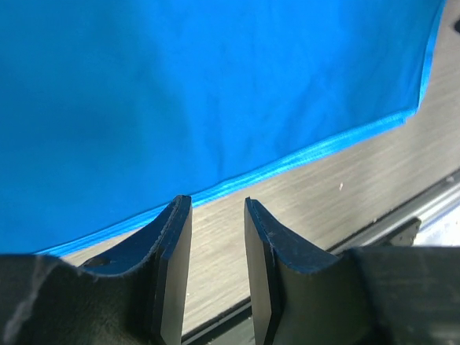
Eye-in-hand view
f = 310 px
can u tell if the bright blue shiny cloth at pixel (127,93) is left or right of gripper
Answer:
left
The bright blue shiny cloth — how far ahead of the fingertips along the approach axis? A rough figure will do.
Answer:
~60 millimetres
